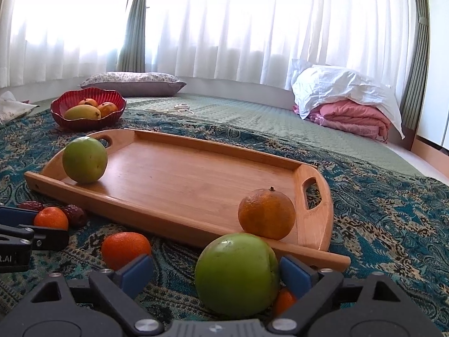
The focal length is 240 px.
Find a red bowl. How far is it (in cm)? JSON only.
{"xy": [89, 124], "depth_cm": 49.7}
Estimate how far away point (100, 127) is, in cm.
53.0
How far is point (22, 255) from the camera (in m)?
0.10
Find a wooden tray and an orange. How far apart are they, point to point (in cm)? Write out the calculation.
Wooden tray: at (187, 183), depth ≈ 30.2 cm
Orange: at (266, 213), depth ≈ 19.0 cm
Offset across the image ≈ 8.4 cm
Depth offset = 30.2 - 19.0 = 11.2 cm
Straight-line distance = √(offset across the image² + depth offset²) = √(8.4² + 11.2²) = 14.0 cm
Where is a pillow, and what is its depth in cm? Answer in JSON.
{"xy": [134, 83], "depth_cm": 126.2}
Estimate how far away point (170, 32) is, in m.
1.50
